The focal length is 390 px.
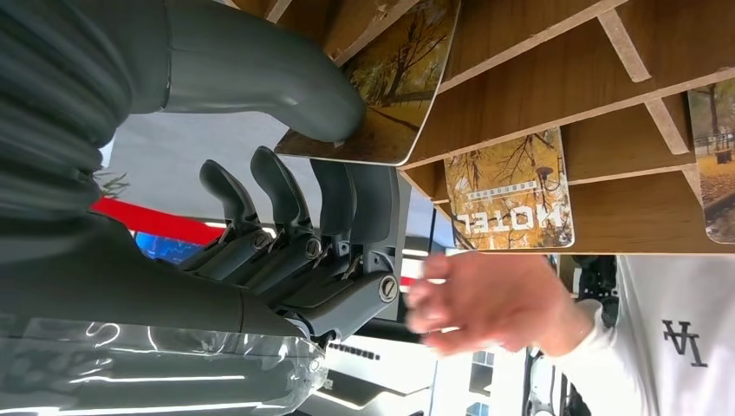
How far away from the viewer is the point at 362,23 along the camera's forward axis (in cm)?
13.5
